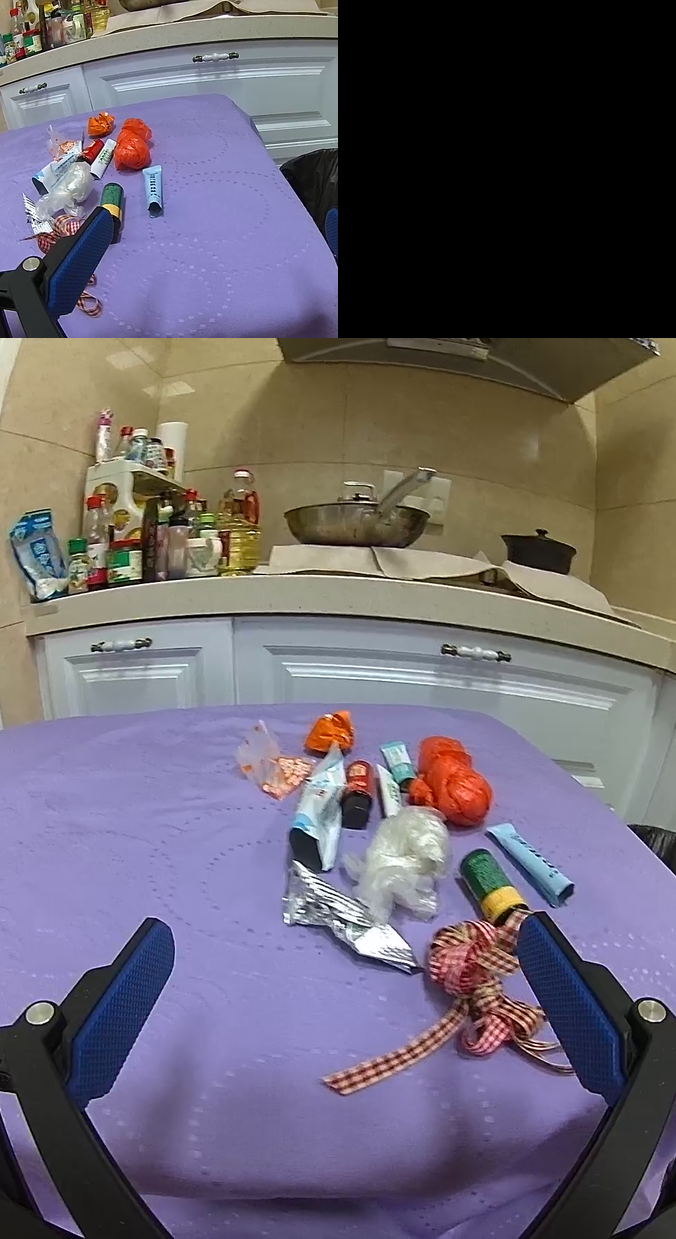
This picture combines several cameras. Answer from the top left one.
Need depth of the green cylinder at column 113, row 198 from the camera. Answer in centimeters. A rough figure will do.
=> about 26 cm
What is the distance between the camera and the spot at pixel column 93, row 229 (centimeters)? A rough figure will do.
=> about 10 cm
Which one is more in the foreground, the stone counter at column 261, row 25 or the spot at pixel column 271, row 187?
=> the spot at pixel column 271, row 187
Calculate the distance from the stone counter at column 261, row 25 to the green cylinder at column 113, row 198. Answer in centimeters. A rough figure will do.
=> about 55 cm
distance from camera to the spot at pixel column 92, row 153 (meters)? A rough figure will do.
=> about 0.36 m
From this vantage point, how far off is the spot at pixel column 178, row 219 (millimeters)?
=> about 241 mm
